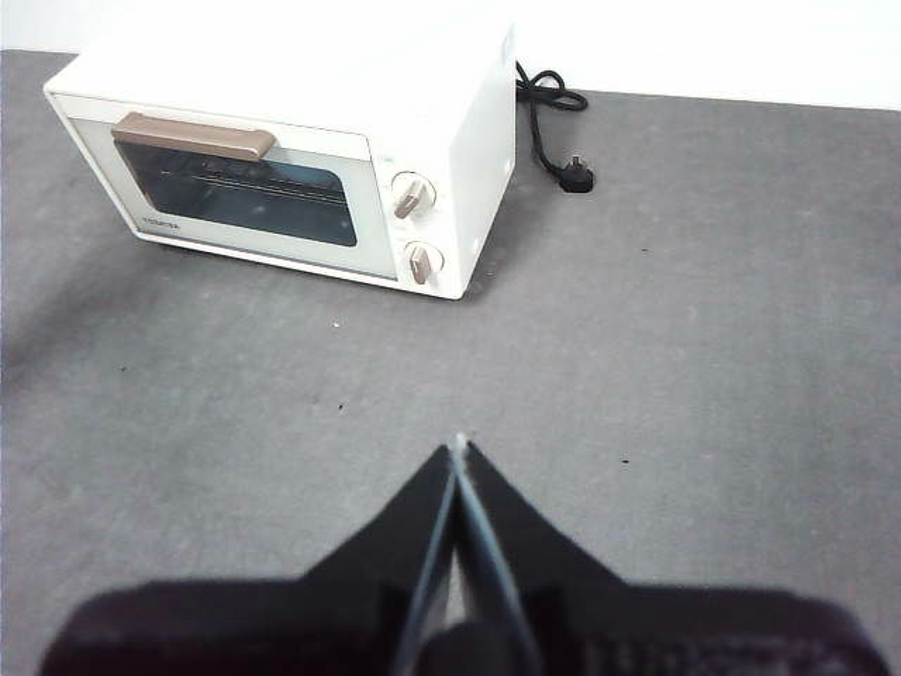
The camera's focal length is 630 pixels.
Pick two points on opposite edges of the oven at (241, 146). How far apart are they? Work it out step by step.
True size ≈ 40.8 cm
Endpoints: (77, 144), (514, 151)
Size in the image = √((514 - 77)² + (151 - 144)²) = 437 px
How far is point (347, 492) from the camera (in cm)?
51.1
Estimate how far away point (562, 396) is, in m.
0.556
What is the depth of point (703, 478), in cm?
50.3
